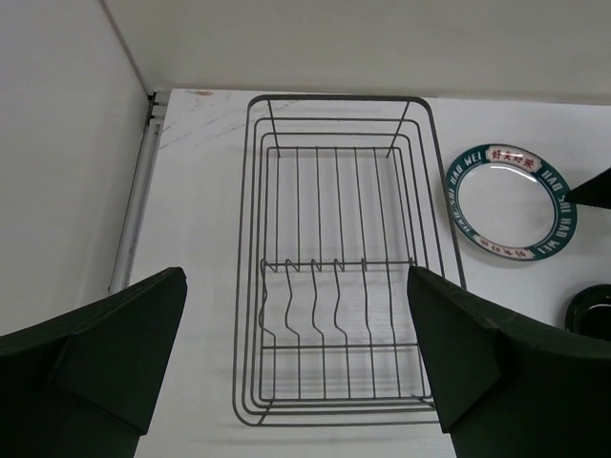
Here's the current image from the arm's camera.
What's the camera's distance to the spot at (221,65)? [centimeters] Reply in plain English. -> In this image, the depth of the spot at (221,65) is roughly 61.4 centimeters.
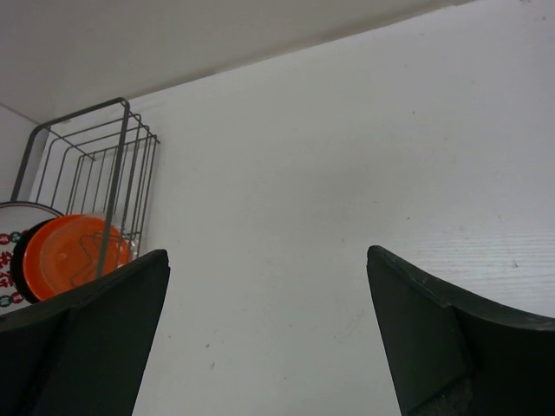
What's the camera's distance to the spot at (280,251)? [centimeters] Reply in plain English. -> In this image, the depth of the spot at (280,251) is roughly 48.7 centimeters.
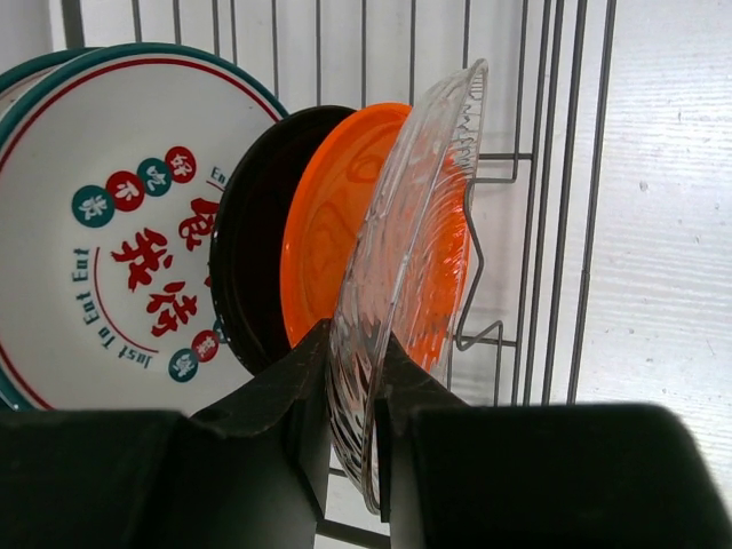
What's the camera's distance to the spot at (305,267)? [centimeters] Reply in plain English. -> In this image, the depth of the spot at (305,267) is roughly 18.0 centimeters.
